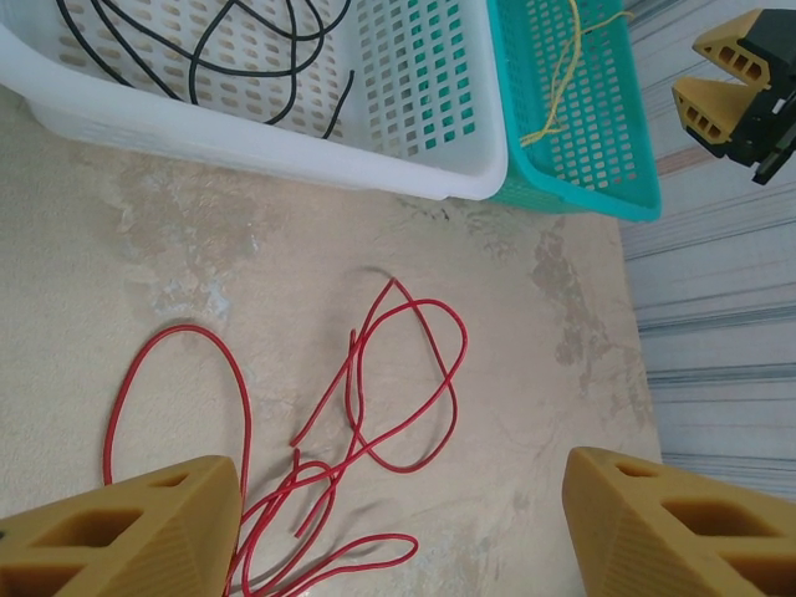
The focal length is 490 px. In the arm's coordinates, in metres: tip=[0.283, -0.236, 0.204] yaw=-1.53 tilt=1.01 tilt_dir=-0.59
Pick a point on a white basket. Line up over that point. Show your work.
White basket: pixel (418, 131)
Going straight down, the gripper lands at: (123, 453)
Error right in the picture ≈ 0.133 m
Error up in the picture ≈ 0.206 m
Picture right, in the arm's axes = (cos(yaw), sin(yaw)) = (cos(-1.53), sin(-1.53)) = (0.041, -0.999)
Picture up, in the arm's axes = (-sin(yaw), cos(yaw)) = (0.999, 0.041)
Move = error right · picture right + error up · picture up = 0.133 · (0.041, -0.999) + 0.206 · (0.999, 0.041) = (0.211, -0.124) m
Goal = tip + move = (0.283, -0.236) + (0.211, -0.124) = (0.494, -0.360) m
Distance to move = √(0.211² + (-0.124)²) = 0.245 m
Already lined up (within 0.02 m)? 0.245 ≥ 0.02, so no
